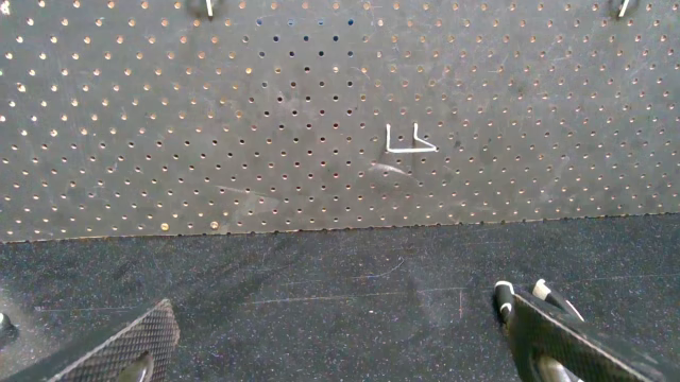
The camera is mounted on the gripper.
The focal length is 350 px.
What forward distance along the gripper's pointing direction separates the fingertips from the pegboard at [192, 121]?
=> About 23.5 centimeters.
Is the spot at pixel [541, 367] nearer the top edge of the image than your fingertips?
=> No.
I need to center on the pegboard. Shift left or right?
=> Left, that's it.
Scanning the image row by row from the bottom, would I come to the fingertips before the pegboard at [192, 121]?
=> Yes.
